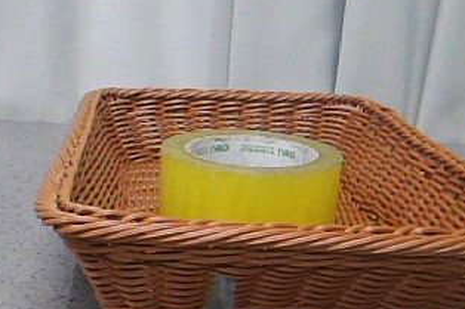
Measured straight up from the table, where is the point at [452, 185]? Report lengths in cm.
5.5 centimeters

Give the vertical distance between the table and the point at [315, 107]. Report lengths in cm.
6.0 centimeters

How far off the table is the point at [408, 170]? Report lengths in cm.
4.8 centimeters

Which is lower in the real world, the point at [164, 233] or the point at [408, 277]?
The point at [408, 277]

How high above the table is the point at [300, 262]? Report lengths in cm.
5.3 centimeters

